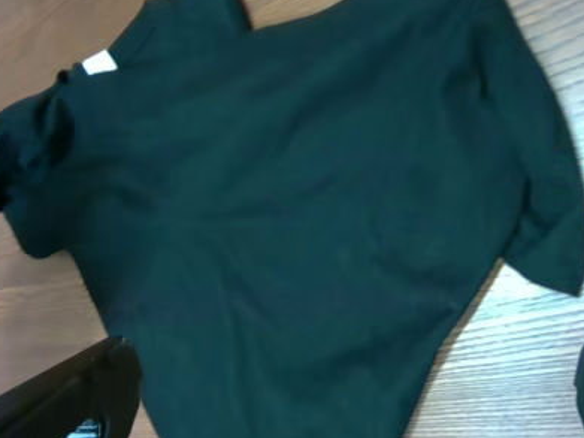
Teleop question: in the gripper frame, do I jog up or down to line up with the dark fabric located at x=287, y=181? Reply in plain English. To aim directly at the dark fabric located at x=287, y=181, the end effector must shift, in its own frame, down.
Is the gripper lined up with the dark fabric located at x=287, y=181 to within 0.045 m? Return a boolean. false
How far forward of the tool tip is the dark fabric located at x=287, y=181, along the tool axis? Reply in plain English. Only counting the approach direction, the dark fabric located at x=287, y=181 is forward of the fingertip plane by 0.289 m.
